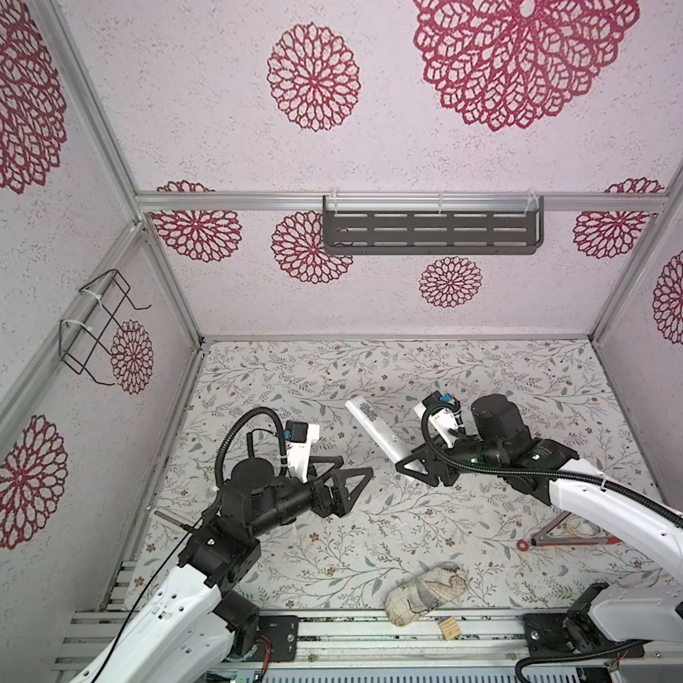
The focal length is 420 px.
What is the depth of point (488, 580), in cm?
82.2
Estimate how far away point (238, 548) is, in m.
0.558
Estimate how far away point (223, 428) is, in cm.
103.9
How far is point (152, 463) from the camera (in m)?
1.036
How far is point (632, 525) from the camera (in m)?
0.485
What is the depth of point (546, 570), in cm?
83.3
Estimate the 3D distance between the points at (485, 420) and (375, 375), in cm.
55.8
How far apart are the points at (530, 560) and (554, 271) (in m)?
0.721
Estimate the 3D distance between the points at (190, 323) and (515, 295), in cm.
91.7
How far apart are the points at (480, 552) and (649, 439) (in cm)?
55.9
